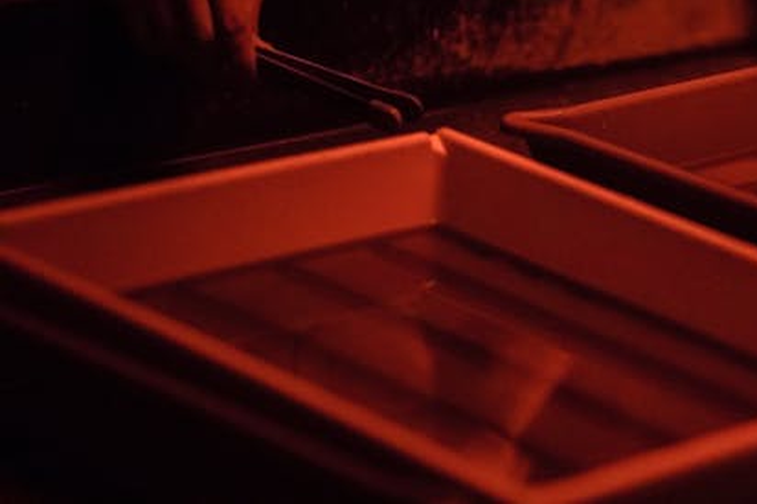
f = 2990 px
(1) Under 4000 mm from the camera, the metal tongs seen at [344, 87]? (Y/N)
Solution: Y.
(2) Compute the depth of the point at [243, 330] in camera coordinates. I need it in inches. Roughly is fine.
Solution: Maybe 63 in.
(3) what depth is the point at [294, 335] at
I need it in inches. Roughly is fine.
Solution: I'd estimate 63 in.
